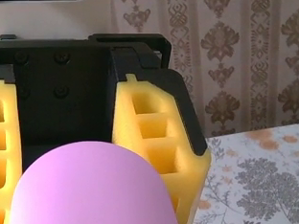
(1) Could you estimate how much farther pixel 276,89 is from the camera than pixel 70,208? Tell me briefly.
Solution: The front-to-back separation from pixel 70,208 back to pixel 276,89 is 700 mm.
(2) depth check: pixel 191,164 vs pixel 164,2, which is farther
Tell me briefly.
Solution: Ranking pixel 191,164 and pixel 164,2 by depth, the farther comes out as pixel 164,2.
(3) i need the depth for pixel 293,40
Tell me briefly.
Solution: Measured from the camera, pixel 293,40 is 740 mm away.
